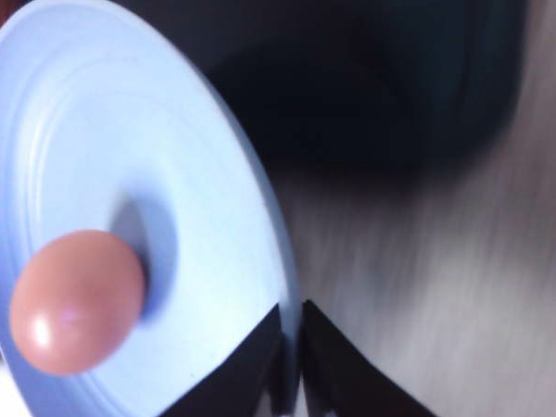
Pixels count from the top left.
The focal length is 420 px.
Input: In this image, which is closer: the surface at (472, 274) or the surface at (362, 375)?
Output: Closer: the surface at (362, 375)
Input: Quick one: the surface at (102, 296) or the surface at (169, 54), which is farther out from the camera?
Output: The surface at (102, 296) sits farther back.
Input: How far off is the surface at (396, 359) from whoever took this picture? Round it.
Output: Somewhere near 15 cm.
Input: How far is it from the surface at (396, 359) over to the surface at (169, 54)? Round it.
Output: 13 cm
